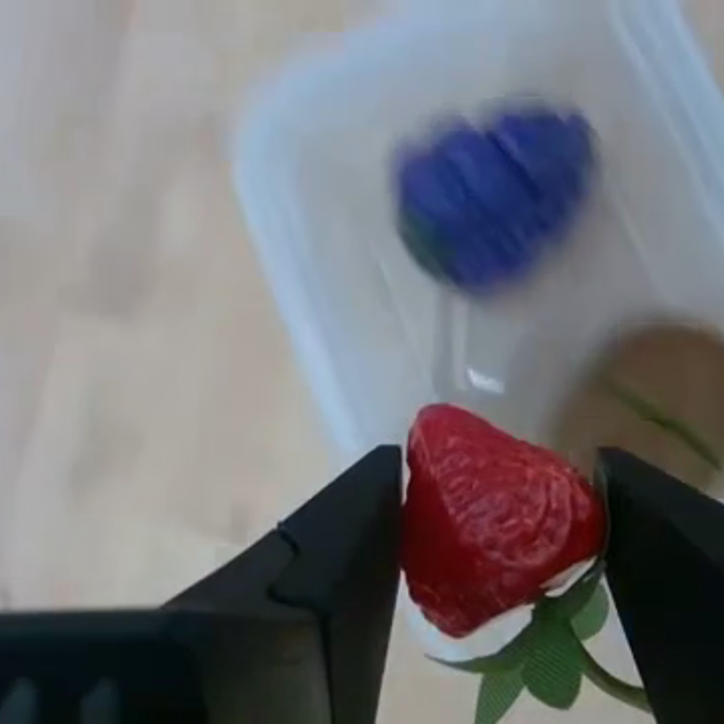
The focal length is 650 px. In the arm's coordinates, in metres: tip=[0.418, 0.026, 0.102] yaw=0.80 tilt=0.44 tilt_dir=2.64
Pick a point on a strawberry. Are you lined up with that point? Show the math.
Strawberry: pixel (489, 515)
Spot straight below the gripper: (505, 481)
Gap right in the picture ≈ -0.001 m
Gap up in the picture ≈ -0.003 m
Picture right, in the arm's axes = (cos(yaw), sin(yaw)) = (cos(0.80), sin(0.80)) = (0.697, 0.717)
Picture up, in the arm's axes = (-sin(yaw), cos(yaw)) = (-0.717, 0.697)
Move = gap right × picture right + gap up × picture up = -0.001 × (0.697, 0.717) + (-0.003) × (-0.717, 0.697) = (0.001, -0.003) m
Target = tip + move = (0.418, 0.026) + (0.001, -0.003) = (0.419, 0.023) m
Distance to move = √(0.001² + (-0.003)²) = 0.003 m
Lined up (within 0.02 m)? 0.003 < 0.02, so yes
